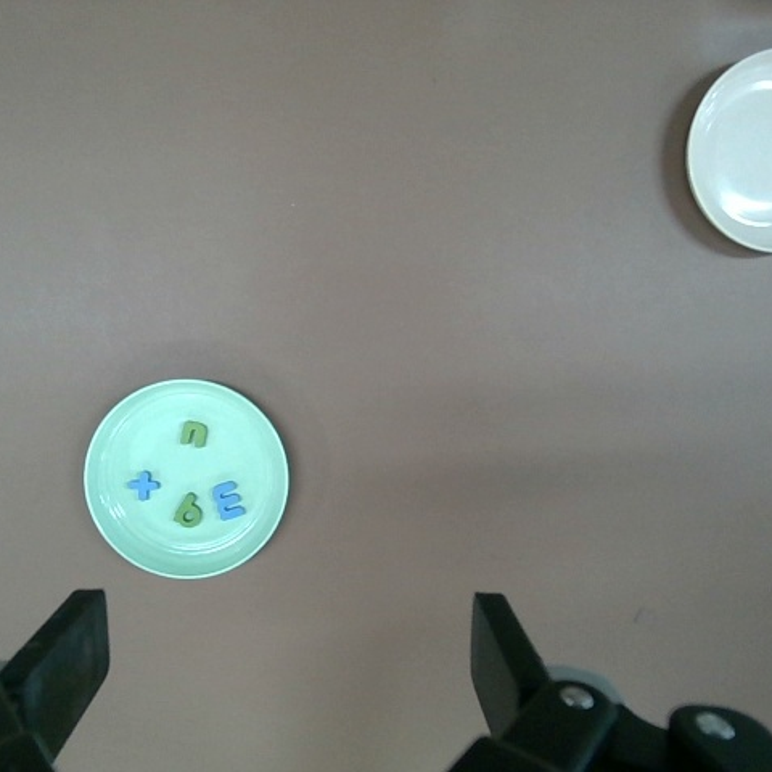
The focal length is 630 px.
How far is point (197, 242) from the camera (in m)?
0.618
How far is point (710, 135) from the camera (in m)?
0.628
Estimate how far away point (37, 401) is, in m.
0.622
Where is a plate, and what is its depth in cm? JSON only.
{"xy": [764, 127], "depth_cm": 63.4}
